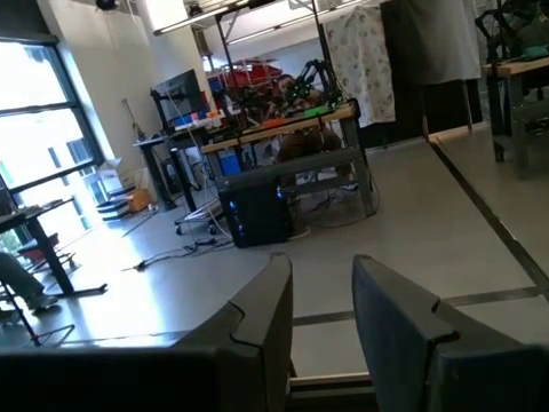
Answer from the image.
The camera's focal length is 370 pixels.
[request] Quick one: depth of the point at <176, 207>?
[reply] Approx. 507 centimeters.
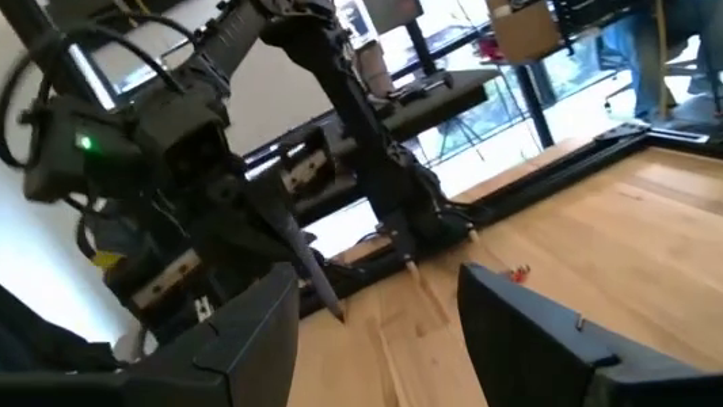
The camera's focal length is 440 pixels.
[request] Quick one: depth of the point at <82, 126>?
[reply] Approx. 30 centimeters.
